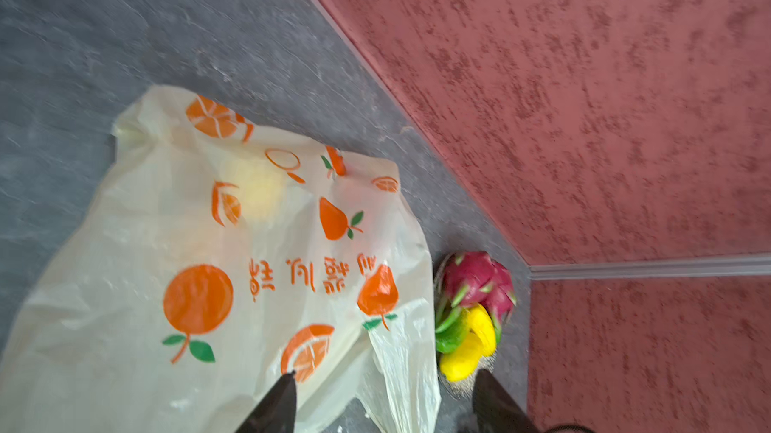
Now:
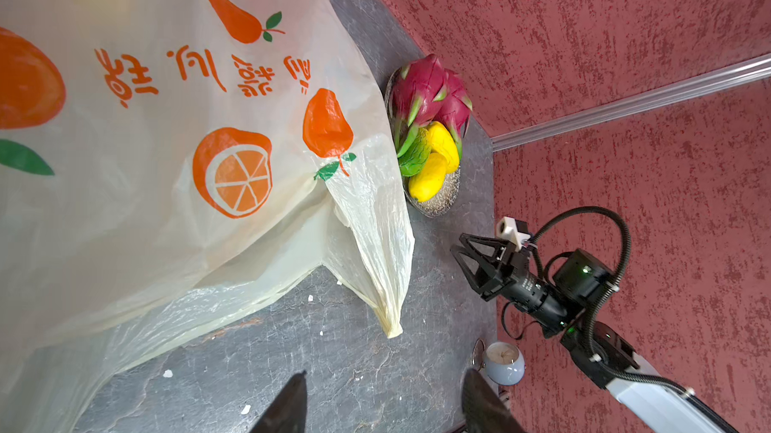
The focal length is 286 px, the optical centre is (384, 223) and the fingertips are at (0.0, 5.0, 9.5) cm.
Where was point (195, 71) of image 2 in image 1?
[300, 280]
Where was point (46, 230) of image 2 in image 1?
[200, 402]
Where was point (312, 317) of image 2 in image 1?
out of view
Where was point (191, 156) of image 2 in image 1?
[283, 348]
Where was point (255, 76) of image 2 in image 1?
[335, 272]
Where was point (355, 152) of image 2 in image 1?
[397, 312]
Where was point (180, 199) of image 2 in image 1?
[270, 378]
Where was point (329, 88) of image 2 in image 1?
[387, 264]
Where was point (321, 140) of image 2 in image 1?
[370, 301]
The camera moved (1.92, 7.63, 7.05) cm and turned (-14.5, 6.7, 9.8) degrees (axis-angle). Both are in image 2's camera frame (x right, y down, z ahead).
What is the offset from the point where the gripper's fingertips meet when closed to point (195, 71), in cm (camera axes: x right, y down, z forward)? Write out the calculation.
Match in image 1: (300, 280)
Lens distortion: small, but non-square pixels can throw off triangulation
Estimated depth ~ 16.9 cm
Right of the camera ~ -11.2 cm
Down from the camera ~ -8.4 cm
From the fingertips = (right, down, depth) - fingertips = (-11.2, -8.4, 16.9) - (0.0, 5.0, 9.5) = (-11.2, -13.4, 7.4) cm
Is that point where the fingertips would close? no
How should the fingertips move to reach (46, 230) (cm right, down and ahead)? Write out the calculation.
Match in image 1: (200, 402)
Lens distortion: small
Corrected for the turn = (200, 402) rotated by (14.5, -6.7, -9.8) degrees = (204, 351)
Parallax in x = 204 - 46 = 158 px
Pixels from centre = 204 - 384 = -180 px
Depth = (focal length * move right - pixels from centre * move ahead) / parallax = (286 * 1.92 - (-180) * 7.05) / 158 = (549.12 - (-1269)) / 158 = 1818.12 / 158 = 11.5 cm
Right of the camera = (x - centre x) * depth / focal length = (46 - 384) * 11.5 / 286 = -13.6 cm
Down from the camera = (y - centre y) * depth / focal length = (230 - 223) * 11.5 / 286 = 0.3 cm
From the fingertips = (right, down, depth) - fingertips = (-13.6, 0.3, 11.5) - (0.0, 5.0, 9.5) = (-13.6, -4.7, 2.0) cm
Is that point where the fingertips would close? no
